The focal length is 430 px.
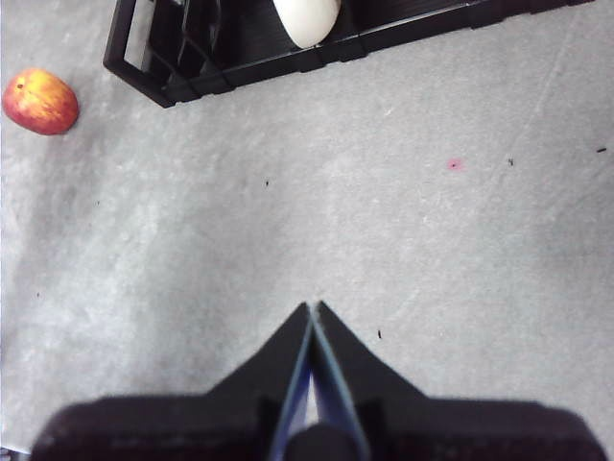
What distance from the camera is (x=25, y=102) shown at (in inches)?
19.16

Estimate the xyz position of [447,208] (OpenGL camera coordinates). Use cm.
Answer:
(9.5, 1.5, -31.1)

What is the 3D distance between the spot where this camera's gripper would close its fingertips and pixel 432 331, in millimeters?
184

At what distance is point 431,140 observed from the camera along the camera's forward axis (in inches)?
13.01

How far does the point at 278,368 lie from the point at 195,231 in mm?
336

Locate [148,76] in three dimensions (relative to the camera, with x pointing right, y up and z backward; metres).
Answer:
(-0.168, 0.155, -0.439)

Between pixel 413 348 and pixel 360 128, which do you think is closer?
pixel 413 348

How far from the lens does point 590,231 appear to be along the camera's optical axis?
26.9cm

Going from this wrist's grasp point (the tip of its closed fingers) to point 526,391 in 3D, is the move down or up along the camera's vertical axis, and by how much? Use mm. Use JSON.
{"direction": "down", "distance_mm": 72}

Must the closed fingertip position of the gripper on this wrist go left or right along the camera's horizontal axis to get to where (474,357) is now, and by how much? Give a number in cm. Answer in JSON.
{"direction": "right", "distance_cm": 10.2}

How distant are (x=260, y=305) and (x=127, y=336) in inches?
5.76

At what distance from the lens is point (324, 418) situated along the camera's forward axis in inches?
4.02

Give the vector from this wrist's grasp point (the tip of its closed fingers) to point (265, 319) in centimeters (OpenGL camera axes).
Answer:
(-4.0, -4.7, -21.7)

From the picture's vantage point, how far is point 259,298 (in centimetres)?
35.8

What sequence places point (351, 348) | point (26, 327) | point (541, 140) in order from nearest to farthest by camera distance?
1. point (351, 348)
2. point (541, 140)
3. point (26, 327)

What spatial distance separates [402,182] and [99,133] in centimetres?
37.6

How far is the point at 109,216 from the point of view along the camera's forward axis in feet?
1.523

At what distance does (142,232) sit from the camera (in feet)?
1.432

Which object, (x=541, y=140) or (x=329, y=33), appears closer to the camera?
(x=541, y=140)

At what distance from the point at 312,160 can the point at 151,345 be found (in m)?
0.221

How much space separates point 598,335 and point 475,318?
0.068 m

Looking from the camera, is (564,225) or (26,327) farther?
(26,327)

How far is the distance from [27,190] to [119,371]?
0.291 metres

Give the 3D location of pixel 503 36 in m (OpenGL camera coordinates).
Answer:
(0.142, 0.145, -0.327)

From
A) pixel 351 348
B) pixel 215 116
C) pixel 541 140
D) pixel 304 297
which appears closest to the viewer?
pixel 351 348

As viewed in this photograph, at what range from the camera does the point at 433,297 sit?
0.299m

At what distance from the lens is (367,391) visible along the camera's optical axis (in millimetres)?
81
